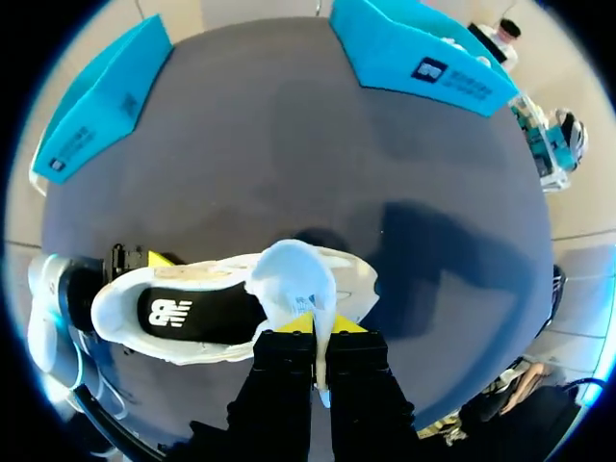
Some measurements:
direct distance the black insole at x=188, y=312–pixel x=478, y=342: 45 centimetres.
pixel x=478, y=342 or the black insole at x=188, y=312 in front: The black insole at x=188, y=312.
measured depth of pixel x=241, y=361: 20 centimetres.
farther object (pixel x=296, y=329 | pixel x=358, y=362): Pixel x=296, y=329.
pixel x=418, y=281 depth estimate: 24 centimetres.
range to pixel x=192, y=182: 22 centimetres.
distance pixel x=418, y=281 to pixel x=202, y=368: 31 centimetres.
pixel x=202, y=368 depth value: 19 centimetres.
